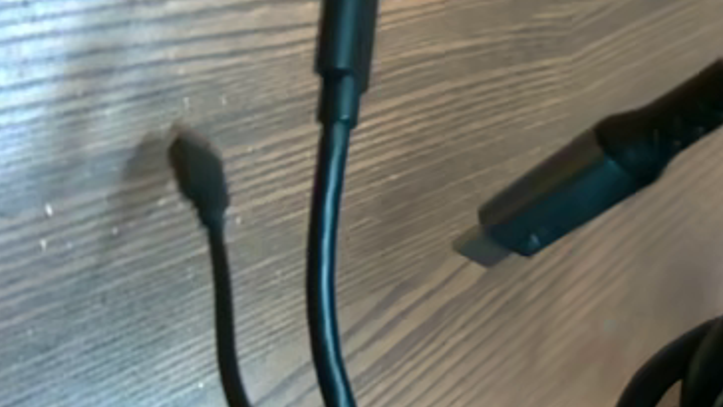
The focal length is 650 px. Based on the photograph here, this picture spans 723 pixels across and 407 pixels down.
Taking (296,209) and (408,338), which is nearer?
(296,209)

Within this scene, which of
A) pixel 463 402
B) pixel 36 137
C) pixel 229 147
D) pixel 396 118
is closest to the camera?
pixel 36 137

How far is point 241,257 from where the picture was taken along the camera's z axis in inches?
9.53

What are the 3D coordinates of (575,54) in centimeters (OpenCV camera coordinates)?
(11.2, -7.8, 33.1)

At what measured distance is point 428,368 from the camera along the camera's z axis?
300 mm

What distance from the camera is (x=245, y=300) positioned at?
24.5 centimetres

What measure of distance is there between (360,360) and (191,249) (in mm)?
90

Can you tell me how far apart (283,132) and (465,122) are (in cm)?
9.2

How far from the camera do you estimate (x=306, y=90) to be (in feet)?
0.815

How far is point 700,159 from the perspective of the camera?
41.8cm

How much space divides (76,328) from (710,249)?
41.2 cm

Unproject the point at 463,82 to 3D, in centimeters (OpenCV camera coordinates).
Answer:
(4.7, -5.5, 29.1)

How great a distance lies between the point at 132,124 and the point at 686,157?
0.345 metres

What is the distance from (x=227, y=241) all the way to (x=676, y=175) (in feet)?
0.995

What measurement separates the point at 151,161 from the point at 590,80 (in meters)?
0.232

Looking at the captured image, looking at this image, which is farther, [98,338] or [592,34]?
[592,34]

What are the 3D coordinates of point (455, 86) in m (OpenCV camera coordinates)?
(0.043, -0.052, 0.288)

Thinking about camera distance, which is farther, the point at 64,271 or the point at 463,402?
the point at 463,402

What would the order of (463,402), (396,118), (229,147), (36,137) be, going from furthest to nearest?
(463,402) > (396,118) > (229,147) > (36,137)

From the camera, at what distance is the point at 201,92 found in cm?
22.7

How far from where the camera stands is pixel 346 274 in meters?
0.269

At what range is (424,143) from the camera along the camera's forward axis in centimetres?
28.3

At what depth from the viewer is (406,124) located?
276 mm
